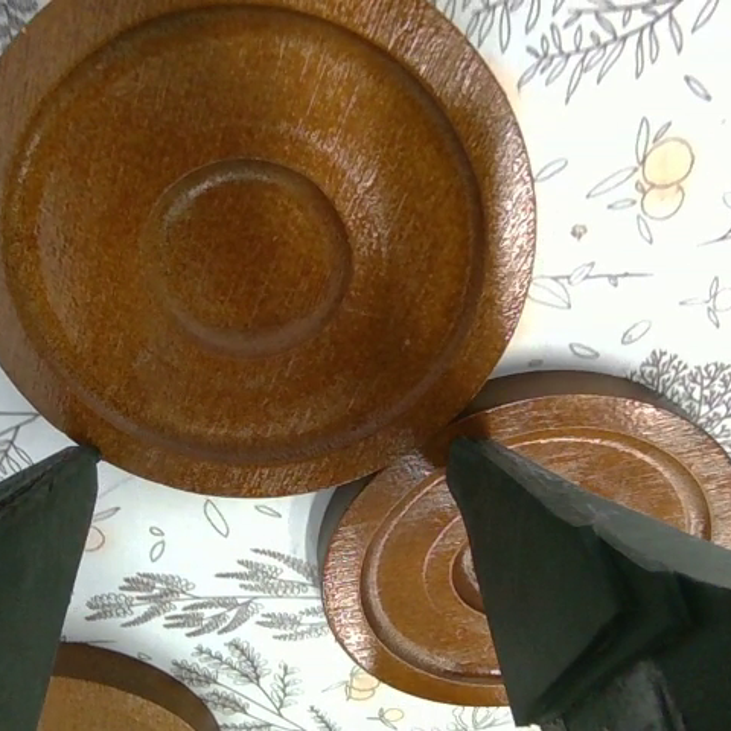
The gripper's remaining advance to be level with the round dark-brown wooden coaster at (245, 191) is 0.021 m.
To reach the brown coaster at (110, 692), the hand has to go left.
The range from the camera to the brown coaster at (110, 692) is 0.188 m.
The left/right displacement of the round dark-brown wooden coaster at (245, 191) relative to the tool tip is 0.006 m left.
